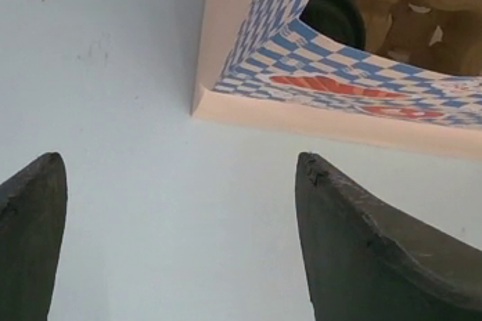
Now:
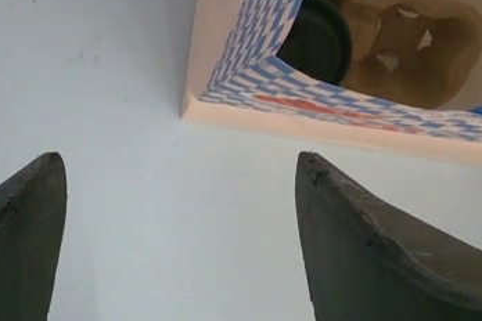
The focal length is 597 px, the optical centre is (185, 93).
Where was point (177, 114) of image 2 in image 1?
[188, 112]
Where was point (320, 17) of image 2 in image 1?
[334, 5]
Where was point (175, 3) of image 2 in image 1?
[183, 2]
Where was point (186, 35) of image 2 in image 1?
[195, 33]
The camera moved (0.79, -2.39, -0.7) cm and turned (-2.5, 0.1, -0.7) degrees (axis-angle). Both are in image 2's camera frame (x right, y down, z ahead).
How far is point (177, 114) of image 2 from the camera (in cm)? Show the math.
In image 1: (188, 112)
Lens distortion: small
With the camera's turn undone = (188, 112) rotated by (2.5, -0.1, 0.7) degrees = (187, 86)
Disparity in y = 86 - 114 = -28 px
Pixels from centre = 86 - 93 = -7 px
Depth = (focal length * move down - pixels from centre * move ahead) / disparity = (597 * (-2.39) - (-7) * (-0.7)) / (-28) = (-1426.83 - 4.9) / (-28) = -1431.73 / (-28) = 51.1 cm
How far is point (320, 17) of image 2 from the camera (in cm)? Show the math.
In image 1: (334, 5)
Lens distortion: small
With the camera's turn undone = (334, 5) rotated by (2.5, -0.1, 0.7) degrees = (335, -20)
Disparity in y = -20 - 17 = -37 px
Pixels from centre = -20 - 93 = -113 px
Depth = (focal length * move down - pixels from centre * move ahead) / disparity = (597 * (-2.39) - (-113) * (-0.7)) / (-37) = (-1426.83 - 79.1) / (-37) = -1505.93 / (-37) = 40.7 cm
